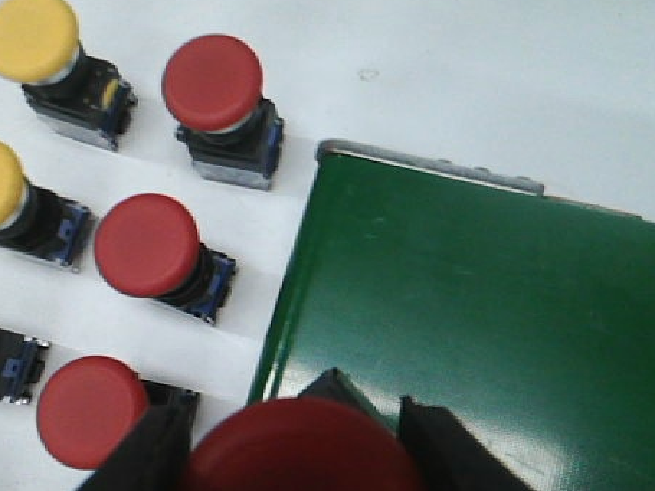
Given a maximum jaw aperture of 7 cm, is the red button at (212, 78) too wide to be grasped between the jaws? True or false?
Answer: False
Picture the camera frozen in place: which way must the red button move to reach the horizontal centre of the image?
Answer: right
